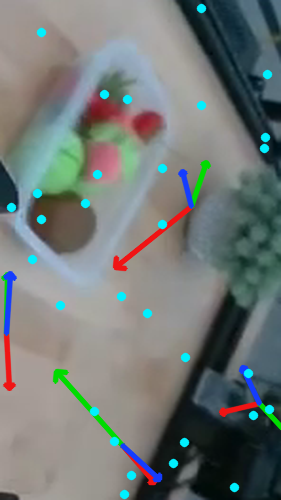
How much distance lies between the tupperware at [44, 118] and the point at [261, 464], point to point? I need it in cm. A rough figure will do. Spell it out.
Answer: Fifty-three centimetres.
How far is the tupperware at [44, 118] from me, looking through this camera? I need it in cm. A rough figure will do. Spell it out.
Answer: Forty-six centimetres.
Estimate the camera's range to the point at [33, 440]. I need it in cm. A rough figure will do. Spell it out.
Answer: Fifty-nine centimetres.
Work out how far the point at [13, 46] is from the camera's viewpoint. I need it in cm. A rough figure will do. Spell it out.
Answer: Forty-four centimetres.
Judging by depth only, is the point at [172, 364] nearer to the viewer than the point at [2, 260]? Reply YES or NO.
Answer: NO.
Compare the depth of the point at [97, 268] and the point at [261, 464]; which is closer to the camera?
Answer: The point at [97, 268].
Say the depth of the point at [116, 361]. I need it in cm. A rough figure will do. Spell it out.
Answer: Sixty-seven centimetres.
